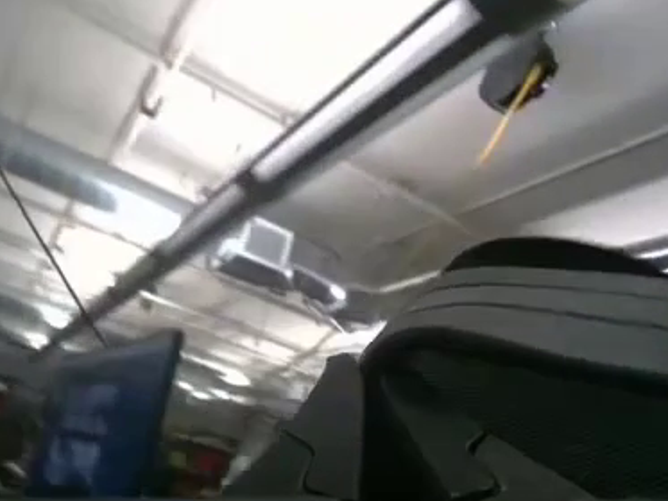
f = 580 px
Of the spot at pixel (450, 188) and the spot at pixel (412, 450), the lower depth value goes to the spot at pixel (412, 450).
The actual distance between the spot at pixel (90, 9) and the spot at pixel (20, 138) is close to 1.2 m.
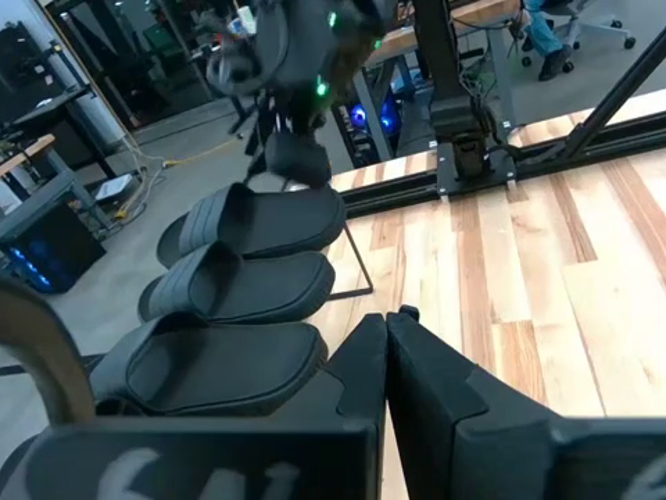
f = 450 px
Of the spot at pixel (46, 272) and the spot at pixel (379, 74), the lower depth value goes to the spot at pixel (379, 74).
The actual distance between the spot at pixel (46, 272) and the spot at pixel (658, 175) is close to 3.4 m.
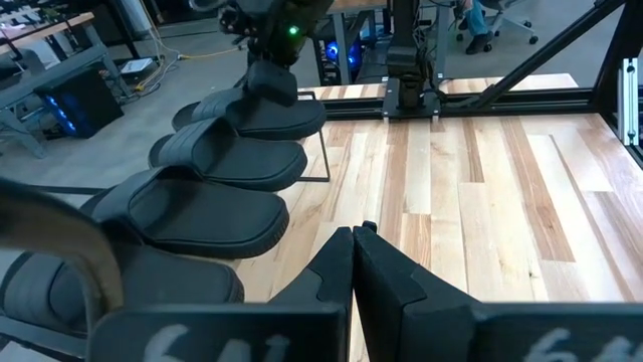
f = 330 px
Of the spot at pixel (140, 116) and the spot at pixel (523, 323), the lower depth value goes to the spot at pixel (523, 323).
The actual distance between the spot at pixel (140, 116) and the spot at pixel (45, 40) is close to 1.2 m.
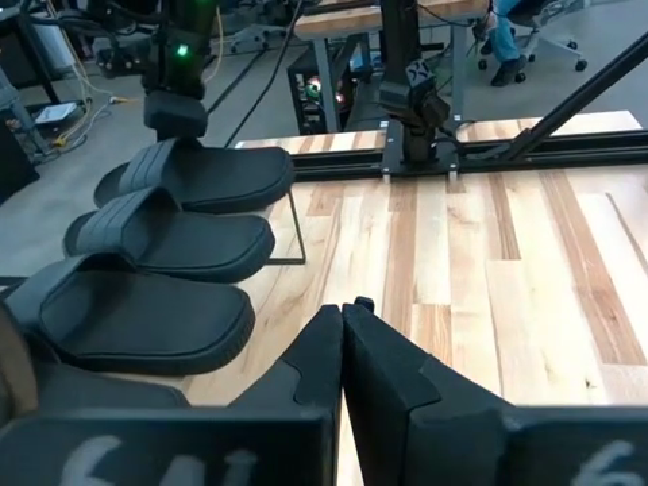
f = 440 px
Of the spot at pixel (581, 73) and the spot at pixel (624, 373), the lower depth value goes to the spot at pixel (624, 373).
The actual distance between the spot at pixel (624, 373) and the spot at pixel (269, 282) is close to 0.4 m.
